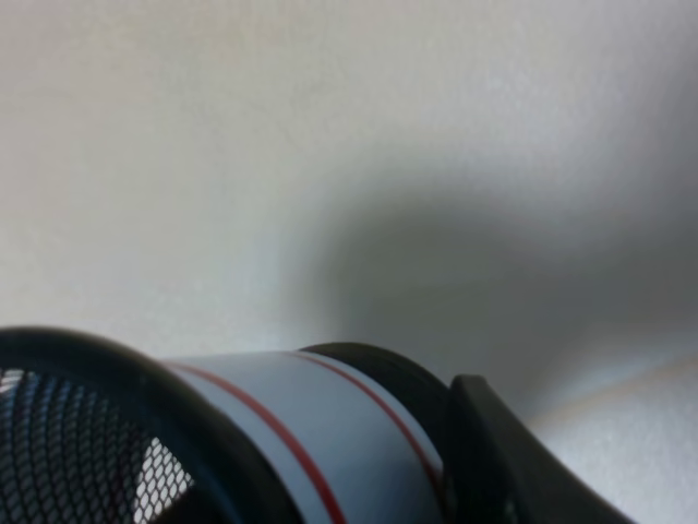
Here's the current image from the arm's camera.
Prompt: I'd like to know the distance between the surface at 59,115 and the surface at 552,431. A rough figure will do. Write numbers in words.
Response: twenty-one centimetres

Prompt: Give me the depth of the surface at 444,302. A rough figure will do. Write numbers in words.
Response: twenty-four centimetres

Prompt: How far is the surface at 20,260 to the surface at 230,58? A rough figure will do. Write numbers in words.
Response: ten centimetres

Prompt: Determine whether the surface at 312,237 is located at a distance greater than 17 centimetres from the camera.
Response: yes

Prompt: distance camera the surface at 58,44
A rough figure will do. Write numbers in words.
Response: twenty-three centimetres

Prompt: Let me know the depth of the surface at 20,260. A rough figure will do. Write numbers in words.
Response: twenty-four centimetres

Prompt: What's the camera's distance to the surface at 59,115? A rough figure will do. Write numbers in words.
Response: twenty-three centimetres

